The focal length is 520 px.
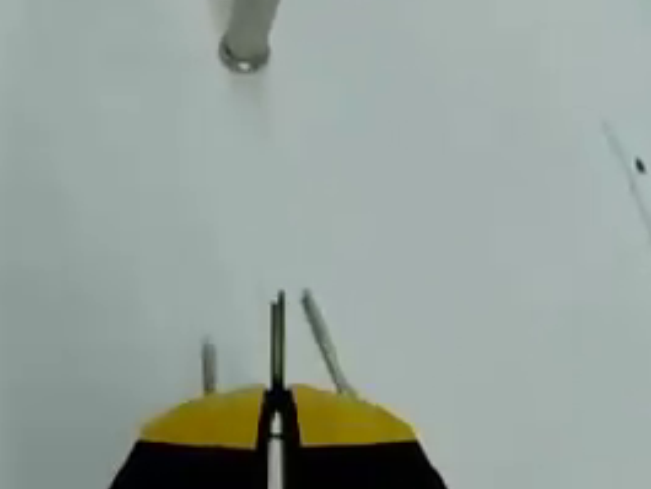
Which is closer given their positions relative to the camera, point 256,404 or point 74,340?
point 256,404

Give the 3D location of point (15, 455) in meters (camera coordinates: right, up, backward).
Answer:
(-0.110, -0.085, -0.159)

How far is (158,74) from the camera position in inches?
8.89

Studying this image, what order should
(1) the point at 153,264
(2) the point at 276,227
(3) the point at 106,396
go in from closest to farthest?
1. (3) the point at 106,396
2. (1) the point at 153,264
3. (2) the point at 276,227

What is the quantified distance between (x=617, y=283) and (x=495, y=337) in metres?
0.098

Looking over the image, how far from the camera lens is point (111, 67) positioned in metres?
0.220

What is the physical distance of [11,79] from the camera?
0.662 feet

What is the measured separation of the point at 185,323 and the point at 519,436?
0.524ft

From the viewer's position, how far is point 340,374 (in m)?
0.207

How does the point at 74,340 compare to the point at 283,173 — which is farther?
the point at 283,173

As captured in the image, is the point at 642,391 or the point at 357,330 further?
the point at 642,391

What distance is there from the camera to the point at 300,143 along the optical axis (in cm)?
23.6

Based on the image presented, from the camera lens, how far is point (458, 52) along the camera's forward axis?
28.7cm

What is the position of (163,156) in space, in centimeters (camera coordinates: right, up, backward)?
(-6.9, 3.7, -21.4)

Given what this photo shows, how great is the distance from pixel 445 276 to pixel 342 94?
0.102m

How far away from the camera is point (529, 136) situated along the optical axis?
11.12 inches

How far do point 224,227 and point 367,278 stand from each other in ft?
0.212

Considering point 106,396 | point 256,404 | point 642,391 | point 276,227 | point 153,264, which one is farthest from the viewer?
point 642,391

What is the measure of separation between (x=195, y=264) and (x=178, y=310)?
2.0 cm

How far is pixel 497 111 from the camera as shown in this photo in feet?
0.922

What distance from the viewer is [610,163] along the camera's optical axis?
299mm

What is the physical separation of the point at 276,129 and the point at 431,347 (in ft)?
0.396

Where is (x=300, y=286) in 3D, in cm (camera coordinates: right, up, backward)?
(-1.0, -1.7, -21.5)
